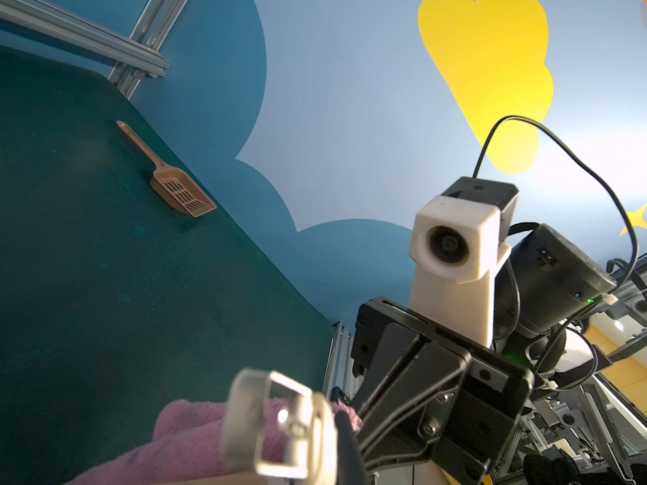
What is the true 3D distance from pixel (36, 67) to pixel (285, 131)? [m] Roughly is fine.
0.39 meters
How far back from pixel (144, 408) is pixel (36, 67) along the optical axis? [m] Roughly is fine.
0.17 meters
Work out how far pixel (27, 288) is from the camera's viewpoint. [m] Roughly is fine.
0.26 meters
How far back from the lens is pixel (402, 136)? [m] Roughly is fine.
0.56 meters
